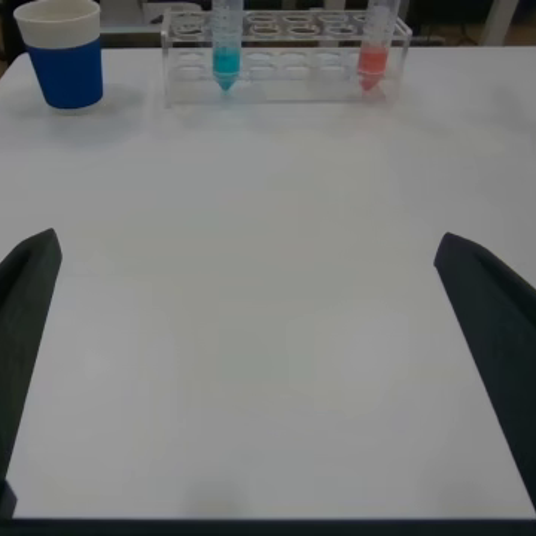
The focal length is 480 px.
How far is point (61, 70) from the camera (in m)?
0.444
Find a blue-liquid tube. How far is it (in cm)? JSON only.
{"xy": [224, 60], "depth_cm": 47.2}
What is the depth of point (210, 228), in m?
0.351
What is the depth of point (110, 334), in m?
0.282
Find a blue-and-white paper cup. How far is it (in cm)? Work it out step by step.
Position in the image: (58, 23)
Edge pixels: (30, 56), (100, 53)
Apparent size = √((100 − 30)² + (56 − 53)²) = 70 px
Actual size ≈ 6.4 cm
Distance = focal length × actual size / apparent size = 480 × 6.4 / 70 = 43.9 cm
